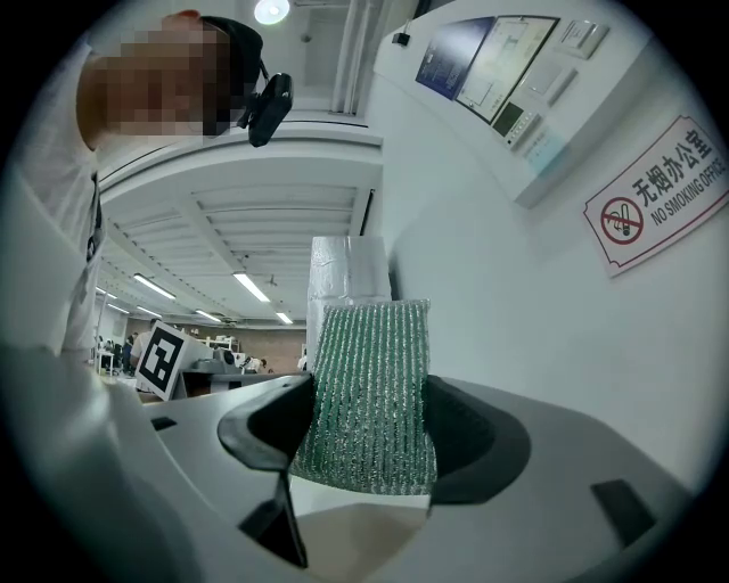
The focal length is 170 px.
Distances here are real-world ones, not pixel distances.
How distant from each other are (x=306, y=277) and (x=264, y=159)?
229.7 cm

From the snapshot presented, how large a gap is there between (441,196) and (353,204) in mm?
1433

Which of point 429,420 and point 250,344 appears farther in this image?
point 250,344

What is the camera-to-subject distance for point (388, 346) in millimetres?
98

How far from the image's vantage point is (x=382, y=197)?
3.822 feet

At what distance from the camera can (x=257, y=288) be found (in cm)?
256.5

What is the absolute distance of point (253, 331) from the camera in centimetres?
517.5

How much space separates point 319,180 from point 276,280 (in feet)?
7.90

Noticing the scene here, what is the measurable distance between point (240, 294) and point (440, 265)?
4302 mm

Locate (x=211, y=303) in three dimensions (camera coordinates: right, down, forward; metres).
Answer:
(-4.374, 0.308, 3.869)

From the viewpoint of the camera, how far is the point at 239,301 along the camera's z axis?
3.84 metres

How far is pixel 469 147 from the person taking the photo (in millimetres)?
324

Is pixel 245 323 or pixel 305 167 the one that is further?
pixel 245 323

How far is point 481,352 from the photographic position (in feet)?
1.12

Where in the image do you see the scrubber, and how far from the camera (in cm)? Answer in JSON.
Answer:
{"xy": [370, 392], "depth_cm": 8.4}

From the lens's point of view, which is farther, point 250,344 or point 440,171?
point 250,344

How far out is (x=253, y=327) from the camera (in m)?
5.14

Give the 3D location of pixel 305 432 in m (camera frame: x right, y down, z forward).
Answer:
(-0.034, 0.078, 0.077)
